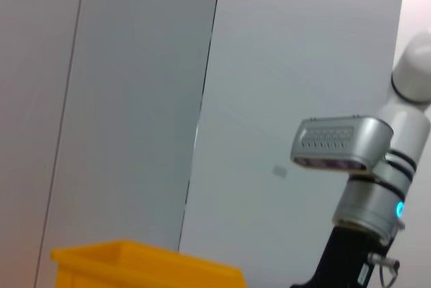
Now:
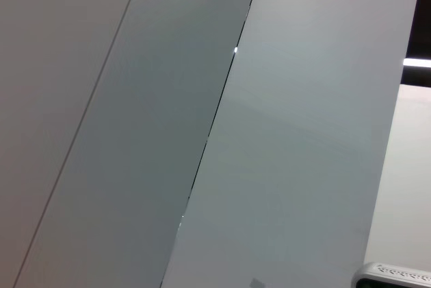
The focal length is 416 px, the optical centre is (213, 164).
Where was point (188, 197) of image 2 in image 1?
[201, 97]
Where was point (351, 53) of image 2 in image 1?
out of view
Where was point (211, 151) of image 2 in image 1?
[218, 47]
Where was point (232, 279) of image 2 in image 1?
[254, 168]
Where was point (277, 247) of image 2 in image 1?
[295, 133]
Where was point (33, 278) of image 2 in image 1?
[66, 184]
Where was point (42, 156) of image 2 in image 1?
[47, 67]
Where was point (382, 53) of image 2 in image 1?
out of view
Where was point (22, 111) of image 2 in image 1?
[16, 23]
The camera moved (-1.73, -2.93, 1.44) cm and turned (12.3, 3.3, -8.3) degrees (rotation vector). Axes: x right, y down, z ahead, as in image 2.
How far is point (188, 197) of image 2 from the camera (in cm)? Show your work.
Same point in image 1: (201, 97)
Lens distortion: small
Without the rotation = (201, 97) rotated by (-12.3, -3.3, 8.3) degrees = (181, 184)
Shift in y = 184 - 197 = -13 px
Pixels from centre = 184 - 164 = 20 px
Depth = (focal length * move down - pixels from centre * move ahead) / shift = (416 * (-2.93) - 20 * 1.44) / (-13) = (-1218.88 - 28.8) / (-13) = -1247.68 / (-13) = 96.0 cm
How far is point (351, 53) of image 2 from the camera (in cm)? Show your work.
Same point in image 1: out of view, so can't triangulate
Depth by eye ~ 99.8 cm
